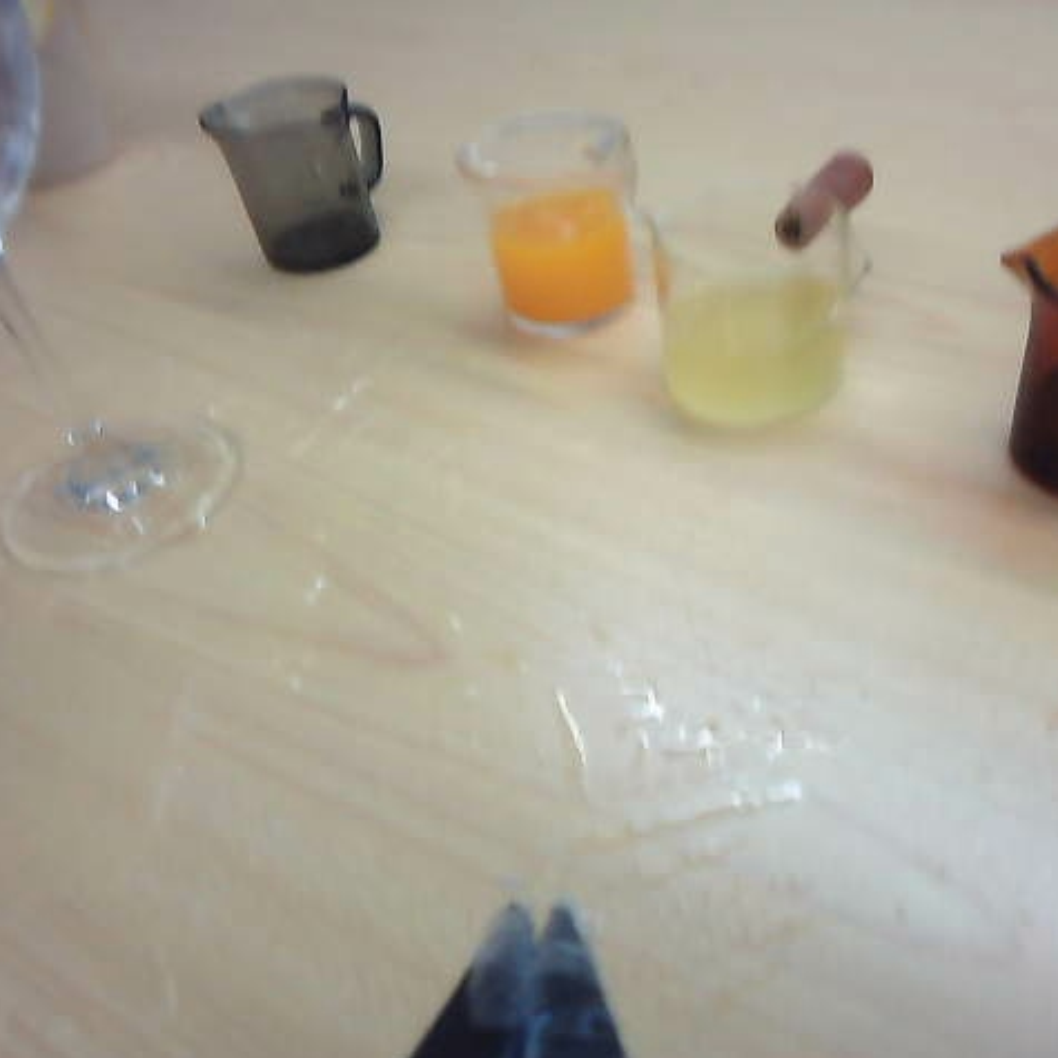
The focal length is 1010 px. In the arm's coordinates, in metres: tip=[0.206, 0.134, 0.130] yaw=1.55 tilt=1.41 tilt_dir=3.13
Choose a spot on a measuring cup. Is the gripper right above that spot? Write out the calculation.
Measuring cup: pixel (304, 170)
Where the gripper would land: below the image
Offset right in the image ≈ -0.133 m
Offset up in the image ≈ 0.344 m
Image right, in the arm's axes = (cos(yaw), sin(yaw)) = (cos(1.55), sin(1.55)) = (0.021, 1.000)
Image up, in the arm's axes = (-sin(yaw), cos(yaw)) = (-1.000, 0.021)
Move = offset right × image right + offset up × image up = -0.133 × (0.021, 1.000) + 0.344 × (-1.000, 0.021) = (-0.347, -0.126) m
Target = tip + move = (0.206, 0.134) + (-0.347, -0.126) = (-0.141, 0.008) m
Length of the move = √((-0.347)² + (-0.126)²) = 0.369 m
Lined up (within 0.02 m)? 0.369 ≥ 0.02, so no
